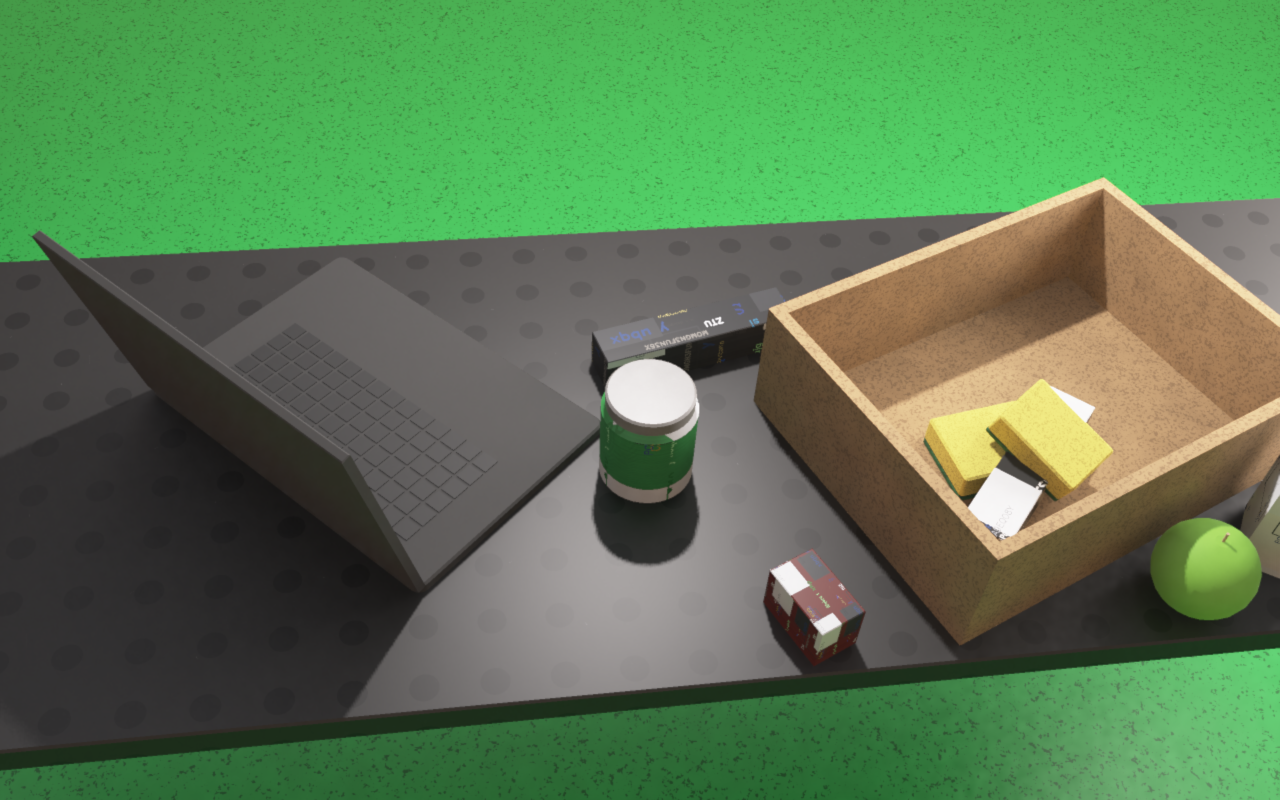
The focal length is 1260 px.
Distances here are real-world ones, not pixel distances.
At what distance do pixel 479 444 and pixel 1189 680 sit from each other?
43.70 inches

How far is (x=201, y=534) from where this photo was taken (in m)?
1.051

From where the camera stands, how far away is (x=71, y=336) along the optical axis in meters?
1.197

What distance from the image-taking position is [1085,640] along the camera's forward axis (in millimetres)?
1020

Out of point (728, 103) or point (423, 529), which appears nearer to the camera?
point (423, 529)

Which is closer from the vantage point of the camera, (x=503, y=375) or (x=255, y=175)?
(x=503, y=375)

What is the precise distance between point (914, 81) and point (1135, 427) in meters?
1.610

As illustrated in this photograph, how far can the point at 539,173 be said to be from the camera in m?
2.363

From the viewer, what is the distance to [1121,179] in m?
2.431

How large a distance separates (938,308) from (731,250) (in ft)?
0.754

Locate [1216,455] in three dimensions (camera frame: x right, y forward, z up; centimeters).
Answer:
(47.0, 102.4, -4.5)

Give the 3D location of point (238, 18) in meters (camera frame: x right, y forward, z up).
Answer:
(-0.854, 2.671, 0.811)

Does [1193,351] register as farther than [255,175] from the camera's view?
No

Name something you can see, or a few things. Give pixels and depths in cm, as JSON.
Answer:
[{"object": "box", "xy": [688, 335], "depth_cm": 117.7}]

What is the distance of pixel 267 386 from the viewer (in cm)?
114.8

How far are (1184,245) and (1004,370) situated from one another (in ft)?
0.652

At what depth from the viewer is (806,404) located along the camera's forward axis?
109.3 cm

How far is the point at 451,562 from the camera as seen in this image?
1032mm
